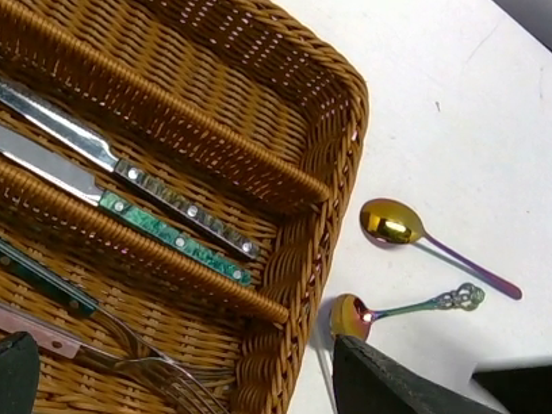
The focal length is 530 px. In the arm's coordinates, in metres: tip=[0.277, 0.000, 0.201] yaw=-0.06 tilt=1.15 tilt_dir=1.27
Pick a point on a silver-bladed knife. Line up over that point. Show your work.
Silver-bladed knife: pixel (18, 98)
Spot straight below the gripper: (51, 371)
Error right in the picture ≈ -0.030 m
Error up in the picture ≈ 0.165 m
Picture right, in the arm's axes = (cos(yaw), sin(yaw)) = (cos(-0.06), sin(-0.06)) = (0.998, -0.060)
Picture up, in the arm's axes = (-sin(yaw), cos(yaw)) = (0.060, 0.998)
Move = error right × picture right + error up × picture up = -0.030 × (0.998, -0.060) + 0.165 × (0.060, 0.998) = (-0.020, 0.166) m
Goal = tip + move = (0.277, 0.000) + (-0.020, 0.166) = (0.257, 0.166) m
Length of the move = √((-0.020)² + 0.166²) = 0.167 m
Lined up already (within 0.02 m)? 0.167 ≥ 0.02, so no
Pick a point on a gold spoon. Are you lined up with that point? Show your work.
Gold spoon: pixel (388, 221)
Spot straight below the gripper: (51, 371)
Error right in the picture ≈ 0.265 m
Error up in the picture ≈ 0.127 m
Picture right, in the arm's axes = (cos(yaw), sin(yaw)) = (cos(-0.06), sin(-0.06)) = (0.998, -0.060)
Picture up, in the arm's axes = (-sin(yaw), cos(yaw)) = (0.060, 0.998)
Move = error right × picture right + error up × picture up = 0.265 × (0.998, -0.060) + 0.127 × (0.060, 0.998) = (0.272, 0.111) m
Goal = tip + move = (0.277, 0.000) + (0.272, 0.111) = (0.549, 0.111) m
Length of the move = √(0.272² + 0.111²) = 0.294 m
Lined up (within 0.02 m)? 0.294 ≥ 0.02, so no
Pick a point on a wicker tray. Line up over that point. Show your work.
Wicker tray: pixel (207, 88)
Spot straight below the gripper: (51, 371)
Error right in the picture ≈ 0.099 m
Error up in the picture ≈ 0.204 m
Picture right, in the arm's axes = (cos(yaw), sin(yaw)) = (cos(-0.06), sin(-0.06)) = (0.998, -0.060)
Picture up, in the arm's axes = (-sin(yaw), cos(yaw)) = (0.060, 0.998)
Move = error right × picture right + error up × picture up = 0.099 × (0.998, -0.060) + 0.204 × (0.060, 0.998) = (0.111, 0.198) m
Goal = tip + move = (0.277, 0.000) + (0.111, 0.198) = (0.388, 0.198) m
Length of the move = √(0.111² + 0.198²) = 0.227 m
Lined up already (within 0.02 m)? 0.227 ≥ 0.02, so no
